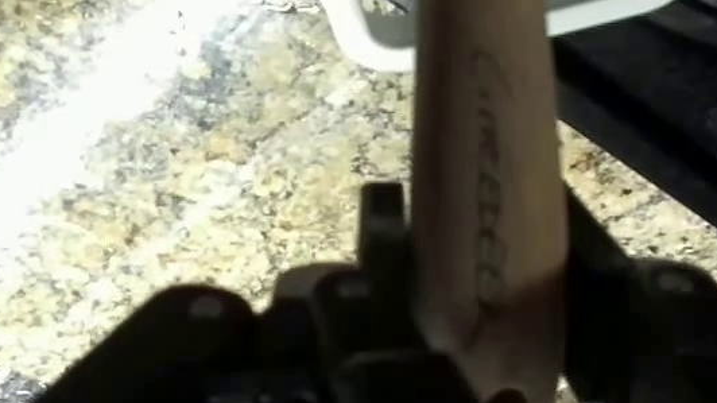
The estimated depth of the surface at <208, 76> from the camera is 44.3 centimeters.
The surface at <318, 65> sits 44.3 centimeters from the camera.
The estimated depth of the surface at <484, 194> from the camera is 14.1 centimeters.
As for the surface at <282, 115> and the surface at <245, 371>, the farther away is the surface at <282, 115>.
